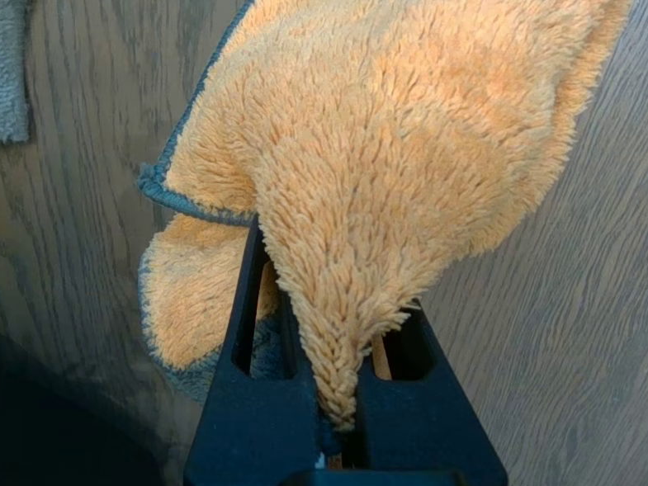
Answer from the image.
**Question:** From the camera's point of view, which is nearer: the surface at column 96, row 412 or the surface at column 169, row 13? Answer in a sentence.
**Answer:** Comparing how far the surface at column 96, row 412 and the surface at column 169, row 13 are from the camera, the nearer is the surface at column 169, row 13.

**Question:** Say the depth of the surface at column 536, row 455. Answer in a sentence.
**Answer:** Looking through the camera, the surface at column 536, row 455 is about 54.9 cm away.

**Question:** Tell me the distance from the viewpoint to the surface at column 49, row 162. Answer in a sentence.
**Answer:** The surface at column 49, row 162 sits 40.7 cm from the camera.

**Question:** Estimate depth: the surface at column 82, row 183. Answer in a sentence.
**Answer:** In this image, the depth of the surface at column 82, row 183 is roughly 41.6 cm.

